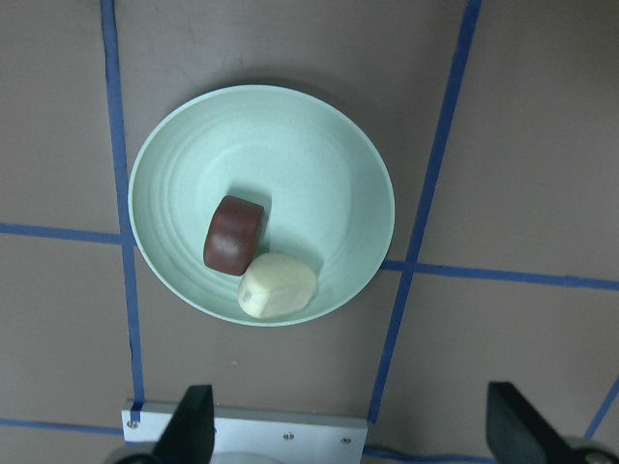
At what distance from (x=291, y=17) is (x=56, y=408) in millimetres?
445

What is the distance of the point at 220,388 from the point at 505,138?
34.9 centimetres

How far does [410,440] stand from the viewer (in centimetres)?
48.6

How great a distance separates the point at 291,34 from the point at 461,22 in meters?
0.11

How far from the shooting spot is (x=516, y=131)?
1.087 feet

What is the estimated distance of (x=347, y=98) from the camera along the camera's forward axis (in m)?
0.32

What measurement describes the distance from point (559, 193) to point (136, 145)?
330 mm

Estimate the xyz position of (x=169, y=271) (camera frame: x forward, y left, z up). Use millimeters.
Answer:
(364, 117, -32)

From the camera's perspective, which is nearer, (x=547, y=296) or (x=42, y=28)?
(x=42, y=28)

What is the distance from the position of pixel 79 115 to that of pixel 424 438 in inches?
17.84

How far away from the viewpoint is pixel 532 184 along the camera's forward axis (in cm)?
35.0

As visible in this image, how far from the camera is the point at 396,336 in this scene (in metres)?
0.42

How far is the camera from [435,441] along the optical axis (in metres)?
0.49

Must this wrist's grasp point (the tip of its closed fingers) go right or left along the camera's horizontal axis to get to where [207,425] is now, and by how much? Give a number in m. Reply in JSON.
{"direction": "left", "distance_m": 0.045}

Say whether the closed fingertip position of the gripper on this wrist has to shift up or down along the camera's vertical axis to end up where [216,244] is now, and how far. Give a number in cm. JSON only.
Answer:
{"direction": "up", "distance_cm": 4.9}

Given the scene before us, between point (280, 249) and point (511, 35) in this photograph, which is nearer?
point (511, 35)

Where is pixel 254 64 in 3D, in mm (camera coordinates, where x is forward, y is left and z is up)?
(310, 41, 116)

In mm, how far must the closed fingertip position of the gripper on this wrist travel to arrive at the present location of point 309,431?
335

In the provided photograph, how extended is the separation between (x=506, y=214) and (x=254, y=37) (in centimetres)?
23.6

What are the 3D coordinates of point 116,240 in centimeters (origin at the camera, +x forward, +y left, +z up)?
(37.3, 16.4, -0.7)

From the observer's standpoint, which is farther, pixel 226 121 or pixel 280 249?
pixel 280 249

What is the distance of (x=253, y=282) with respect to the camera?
1.085ft

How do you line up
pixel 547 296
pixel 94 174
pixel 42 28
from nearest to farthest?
pixel 42 28
pixel 94 174
pixel 547 296

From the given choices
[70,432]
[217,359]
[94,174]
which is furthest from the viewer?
[70,432]

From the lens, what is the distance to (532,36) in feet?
0.99

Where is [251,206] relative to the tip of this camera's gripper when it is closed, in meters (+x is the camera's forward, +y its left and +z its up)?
(0.178, 0.059, 0.077)

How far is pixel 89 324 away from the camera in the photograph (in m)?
0.41
